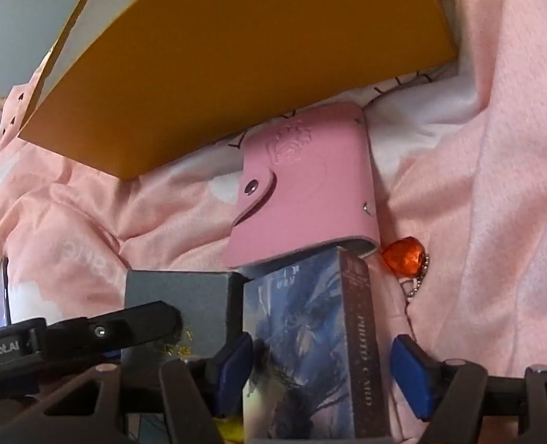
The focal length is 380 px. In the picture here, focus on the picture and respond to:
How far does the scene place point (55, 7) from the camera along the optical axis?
55.06 inches

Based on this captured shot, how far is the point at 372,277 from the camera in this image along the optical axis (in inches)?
6.40

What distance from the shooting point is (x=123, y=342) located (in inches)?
7.10

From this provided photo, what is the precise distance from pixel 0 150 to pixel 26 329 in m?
0.542

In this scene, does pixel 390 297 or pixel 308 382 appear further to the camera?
pixel 390 297

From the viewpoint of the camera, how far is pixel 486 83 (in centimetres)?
15.0

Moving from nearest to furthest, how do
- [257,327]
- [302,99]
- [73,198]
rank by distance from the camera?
[257,327]
[302,99]
[73,198]

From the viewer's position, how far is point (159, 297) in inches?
8.04

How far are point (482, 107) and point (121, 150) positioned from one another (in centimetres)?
24.5

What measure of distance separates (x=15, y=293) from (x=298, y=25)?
32.0 centimetres

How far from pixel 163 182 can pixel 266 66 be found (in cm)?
13.2

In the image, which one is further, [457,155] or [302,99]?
[302,99]

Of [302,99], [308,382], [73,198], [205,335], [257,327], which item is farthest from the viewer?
[73,198]

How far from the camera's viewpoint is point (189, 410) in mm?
73

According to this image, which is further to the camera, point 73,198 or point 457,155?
point 73,198

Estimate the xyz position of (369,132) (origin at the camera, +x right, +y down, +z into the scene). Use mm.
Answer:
(53, -51, 210)

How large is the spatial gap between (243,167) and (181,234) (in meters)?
0.071

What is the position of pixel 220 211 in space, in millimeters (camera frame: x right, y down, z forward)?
(-34, -7, 250)

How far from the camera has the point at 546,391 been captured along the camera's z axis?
0.069 meters

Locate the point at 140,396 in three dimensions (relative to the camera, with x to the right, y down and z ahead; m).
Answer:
(-0.034, 0.042, 0.085)

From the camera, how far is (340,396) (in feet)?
0.389

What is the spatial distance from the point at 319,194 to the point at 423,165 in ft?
0.174

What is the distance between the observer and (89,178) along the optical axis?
382 millimetres
